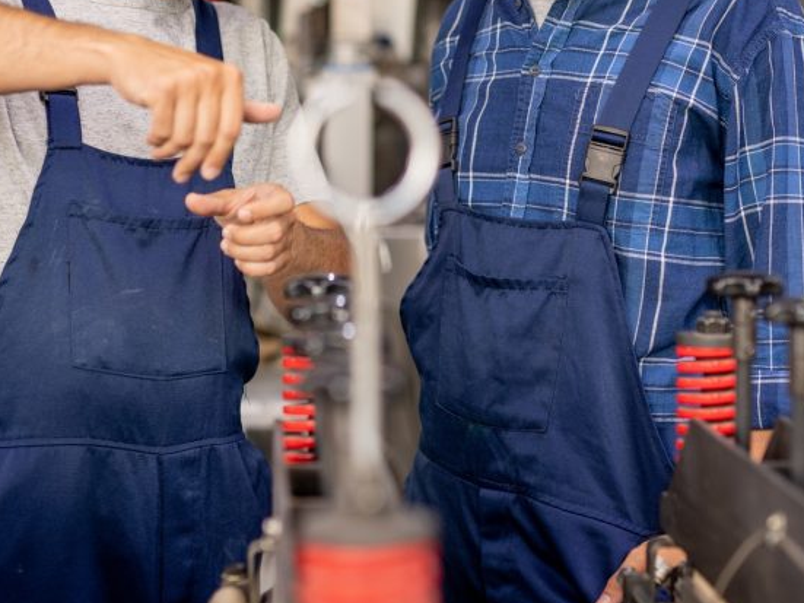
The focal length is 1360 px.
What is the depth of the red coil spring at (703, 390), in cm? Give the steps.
Edge pixels: (718, 312), (718, 434)
Actual size: about 10.5 cm
Size in the image = 434 - 312 = 122 px
Distance = focal length * actual size / size in the image = 1360 * 10.5 / 122 = 117.0 cm
